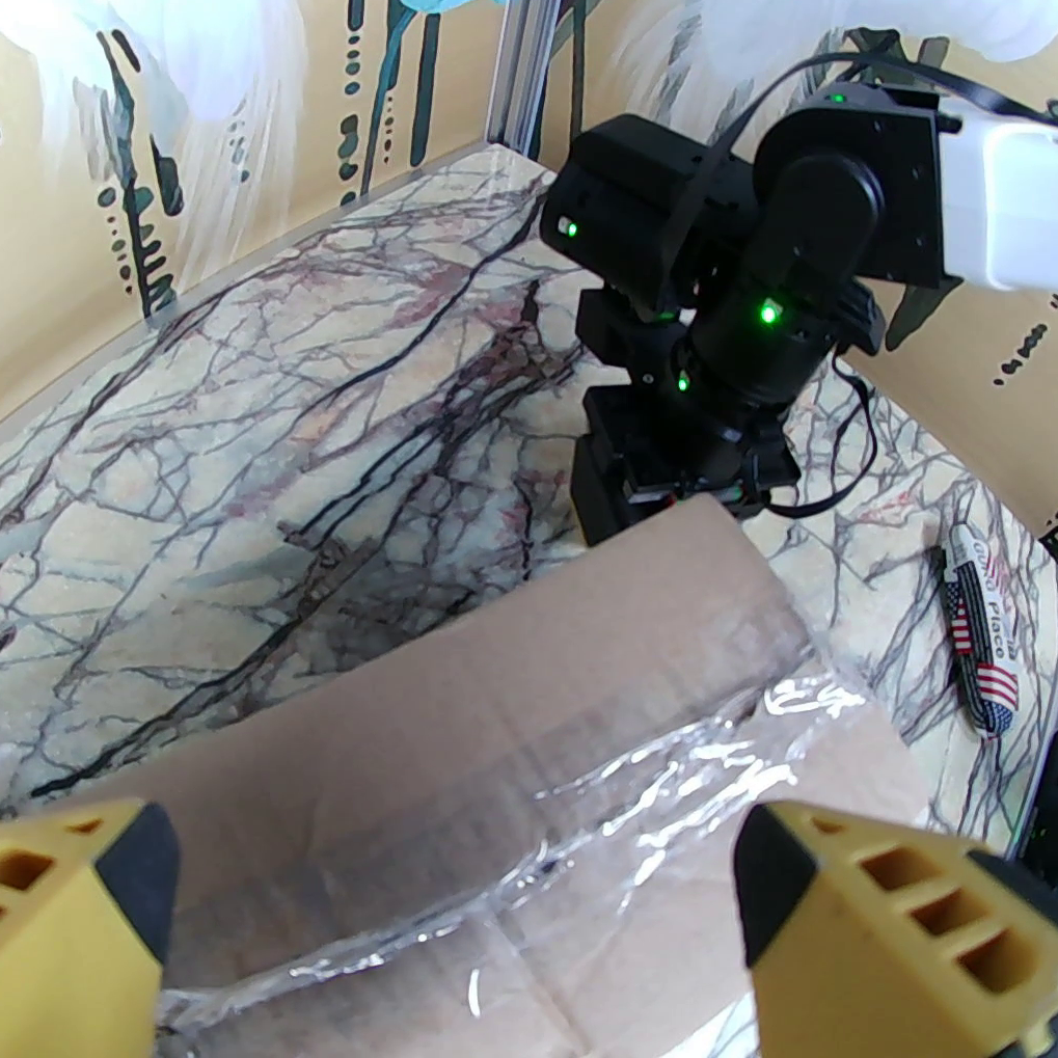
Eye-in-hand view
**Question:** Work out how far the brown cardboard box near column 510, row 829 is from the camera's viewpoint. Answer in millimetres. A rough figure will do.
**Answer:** Looks like 151 millimeters.

